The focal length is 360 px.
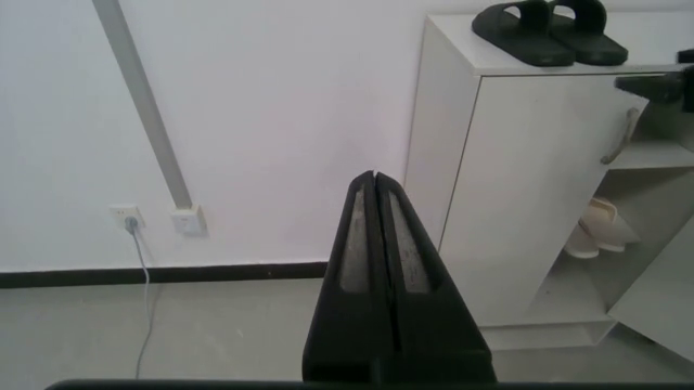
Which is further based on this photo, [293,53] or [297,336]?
[297,336]

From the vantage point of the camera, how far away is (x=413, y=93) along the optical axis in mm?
669

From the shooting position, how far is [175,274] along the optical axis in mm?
937

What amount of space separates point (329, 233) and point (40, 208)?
2.154ft

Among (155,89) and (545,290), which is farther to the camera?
(545,290)

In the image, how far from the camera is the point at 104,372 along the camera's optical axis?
0.807 metres

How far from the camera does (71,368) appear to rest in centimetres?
81.5

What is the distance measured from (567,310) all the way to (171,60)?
0.972 metres

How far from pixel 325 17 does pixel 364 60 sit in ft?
0.317

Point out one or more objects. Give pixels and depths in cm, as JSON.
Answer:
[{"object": "cabinet", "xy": [521, 184], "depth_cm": 49.8}]

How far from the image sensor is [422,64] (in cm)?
60.6

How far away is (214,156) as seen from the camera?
0.729 m

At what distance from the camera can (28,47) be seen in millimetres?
583

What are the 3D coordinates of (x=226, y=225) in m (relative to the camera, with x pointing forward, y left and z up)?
(0.852, 0.287, -0.067)

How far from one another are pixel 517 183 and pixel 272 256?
636 millimetres

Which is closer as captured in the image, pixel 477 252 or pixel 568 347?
pixel 477 252

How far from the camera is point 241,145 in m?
0.718

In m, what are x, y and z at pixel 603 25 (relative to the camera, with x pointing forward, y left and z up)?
(0.439, -0.326, 0.217)
